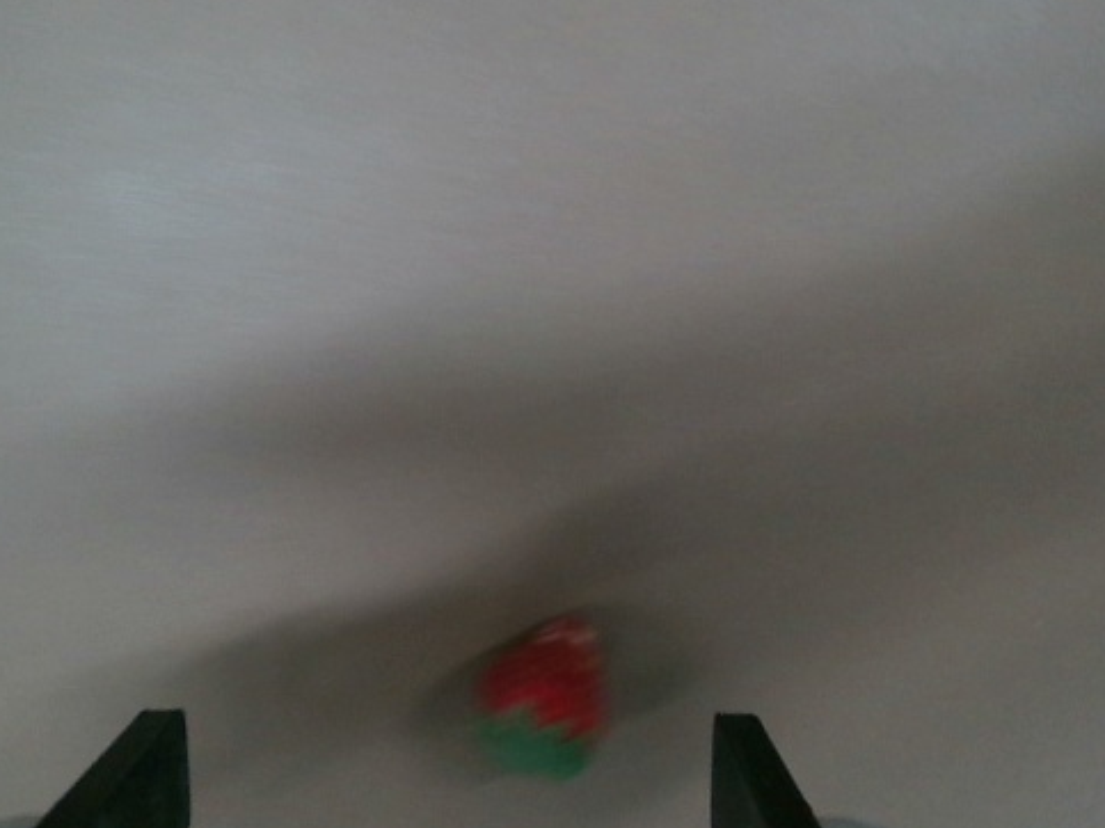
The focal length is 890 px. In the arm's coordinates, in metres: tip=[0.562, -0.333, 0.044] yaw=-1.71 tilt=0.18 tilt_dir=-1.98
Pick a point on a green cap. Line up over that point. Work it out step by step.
Green cap: pixel (545, 698)
Going straight down, the gripper lands at: (430, 629)
Offset right in the picture ≈ 0.024 m
Offset up in the picture ≈ -0.012 m
Picture right, in the arm's axes = (cos(yaw), sin(yaw)) = (cos(-1.71), sin(-1.71)) = (-0.139, -0.990)
Picture up, in the arm's axes = (-sin(yaw), cos(yaw)) = (0.990, -0.139)
Move = offset right × picture right + offset up × picture up = 0.024 × (-0.139, -0.990) + (-0.012) × (0.990, -0.139) = (-0.015, -0.022) m
Goal = tip + move = (0.562, -0.333) + (-0.015, -0.022) = (0.547, -0.355) m
Distance to move = √((-0.015)² + (-0.022)²) = 0.027 m
Already lined up (within 0.02 m)? 0.027 ≥ 0.02, so no
